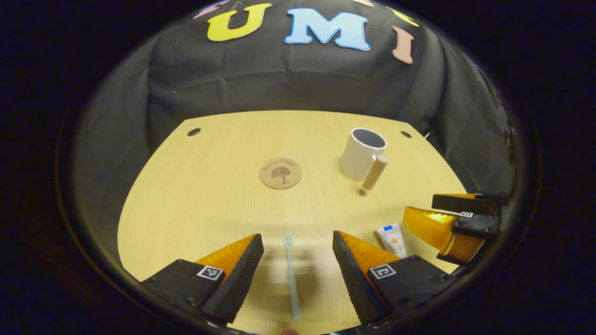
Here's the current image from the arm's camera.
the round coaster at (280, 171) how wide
9.5 cm.
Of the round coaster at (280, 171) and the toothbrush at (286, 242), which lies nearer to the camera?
The toothbrush.
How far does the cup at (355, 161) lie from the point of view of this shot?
29.9 cm.
